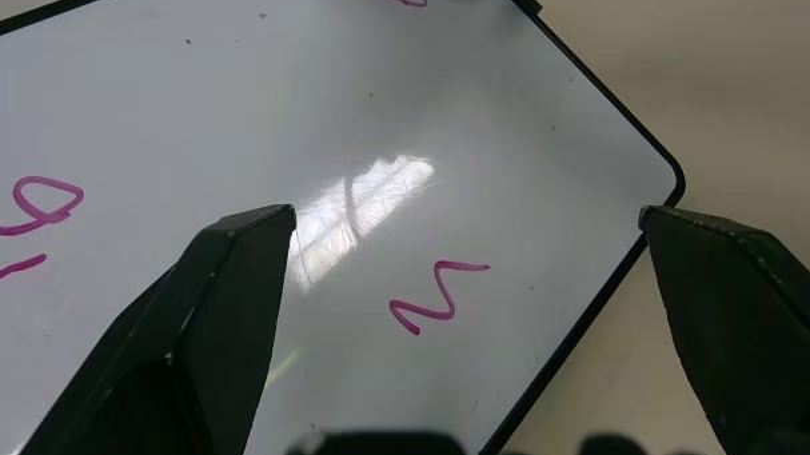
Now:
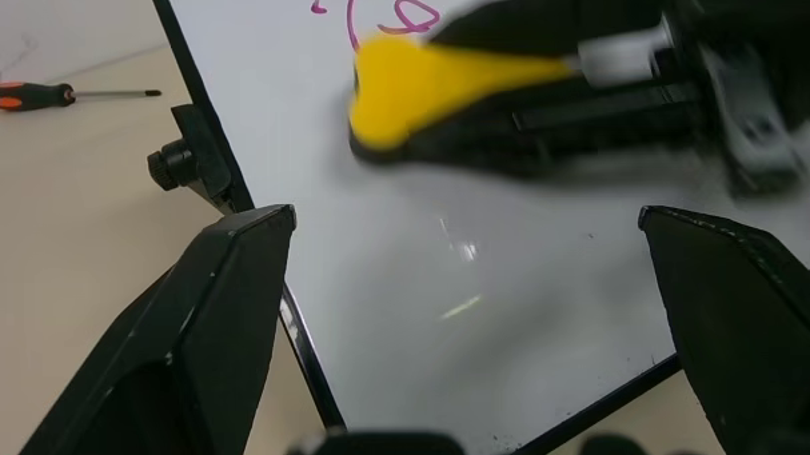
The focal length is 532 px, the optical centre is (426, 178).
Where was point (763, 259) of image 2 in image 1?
on the gripper
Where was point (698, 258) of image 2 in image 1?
on the gripper
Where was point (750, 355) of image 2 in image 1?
on the gripper
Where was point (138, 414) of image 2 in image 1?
on the gripper
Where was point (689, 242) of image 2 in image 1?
on the gripper
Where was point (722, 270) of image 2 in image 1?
on the gripper
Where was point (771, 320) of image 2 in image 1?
on the gripper
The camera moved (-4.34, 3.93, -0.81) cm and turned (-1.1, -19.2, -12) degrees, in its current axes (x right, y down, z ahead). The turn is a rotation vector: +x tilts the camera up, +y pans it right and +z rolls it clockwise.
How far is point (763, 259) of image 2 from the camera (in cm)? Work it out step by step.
In image 1: it moves with the camera, so can't triangulate
Depth ≈ 7.2 cm
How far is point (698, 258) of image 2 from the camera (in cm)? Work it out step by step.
In image 1: it moves with the camera, so can't triangulate
Depth ≈ 8.6 cm
